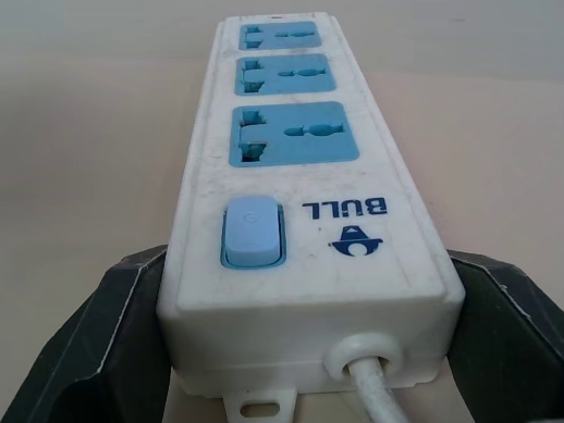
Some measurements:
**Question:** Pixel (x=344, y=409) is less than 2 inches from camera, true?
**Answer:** no

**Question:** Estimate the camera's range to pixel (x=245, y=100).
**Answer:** Approximately 5.1 inches.

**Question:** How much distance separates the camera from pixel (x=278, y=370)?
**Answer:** 3.3 inches, roughly.

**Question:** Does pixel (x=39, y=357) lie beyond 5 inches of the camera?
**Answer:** no

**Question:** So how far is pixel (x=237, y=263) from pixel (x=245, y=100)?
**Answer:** It comes to 2.7 inches.

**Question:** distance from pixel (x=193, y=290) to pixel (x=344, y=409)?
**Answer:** Best guess: 1.8 inches.

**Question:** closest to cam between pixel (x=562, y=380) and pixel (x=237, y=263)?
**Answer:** Pixel (x=562, y=380), it seems.

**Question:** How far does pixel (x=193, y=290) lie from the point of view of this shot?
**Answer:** That's 2.9 inches.

